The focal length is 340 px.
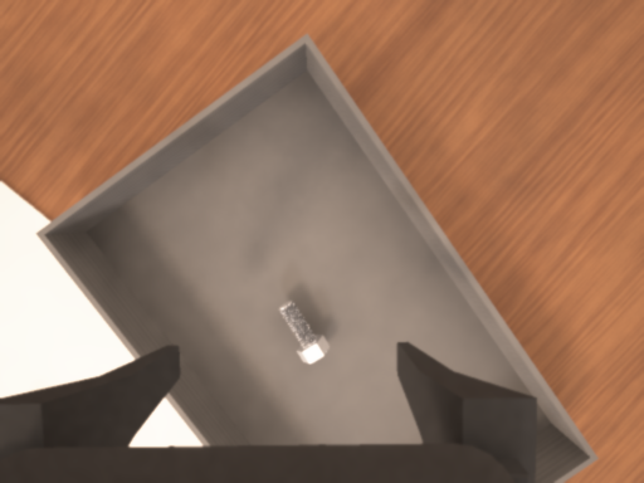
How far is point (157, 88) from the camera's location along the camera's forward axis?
0.20 meters

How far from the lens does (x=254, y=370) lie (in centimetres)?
20.7

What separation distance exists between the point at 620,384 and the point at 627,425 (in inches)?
1.10

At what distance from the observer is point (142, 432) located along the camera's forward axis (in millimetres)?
210

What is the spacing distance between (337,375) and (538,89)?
0.682ft

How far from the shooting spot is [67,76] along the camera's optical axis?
0.640ft

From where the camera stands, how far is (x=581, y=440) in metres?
0.18

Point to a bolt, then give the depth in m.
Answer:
(305,335), 0.194 m

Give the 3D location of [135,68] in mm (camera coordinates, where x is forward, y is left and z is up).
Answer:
(196, 107, 99)

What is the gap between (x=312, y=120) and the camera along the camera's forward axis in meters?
0.20

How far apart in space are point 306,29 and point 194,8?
0.211 ft

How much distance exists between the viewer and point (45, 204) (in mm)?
200

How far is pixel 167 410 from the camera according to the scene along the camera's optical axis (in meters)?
0.21

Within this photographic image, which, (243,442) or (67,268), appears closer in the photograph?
(67,268)

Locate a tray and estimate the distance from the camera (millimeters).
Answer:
(307,239), 202 millimeters

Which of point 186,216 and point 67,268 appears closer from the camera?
point 67,268

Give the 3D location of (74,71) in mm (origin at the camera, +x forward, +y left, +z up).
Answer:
(195, 141, 97)

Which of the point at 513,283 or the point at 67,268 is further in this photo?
the point at 513,283

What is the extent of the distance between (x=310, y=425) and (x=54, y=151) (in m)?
0.22
